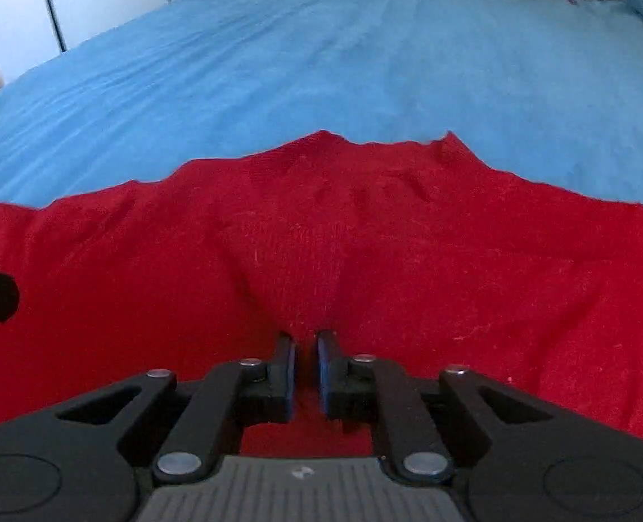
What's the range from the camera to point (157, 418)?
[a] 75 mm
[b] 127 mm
[a]
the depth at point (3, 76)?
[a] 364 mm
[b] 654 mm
[b]
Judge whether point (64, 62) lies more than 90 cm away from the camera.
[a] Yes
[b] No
[b]
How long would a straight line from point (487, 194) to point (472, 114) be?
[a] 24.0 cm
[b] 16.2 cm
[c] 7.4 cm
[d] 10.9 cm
[b]
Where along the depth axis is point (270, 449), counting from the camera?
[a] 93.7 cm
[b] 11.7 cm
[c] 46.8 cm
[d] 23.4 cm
[b]
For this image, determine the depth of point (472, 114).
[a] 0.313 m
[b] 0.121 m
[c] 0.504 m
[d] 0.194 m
[a]
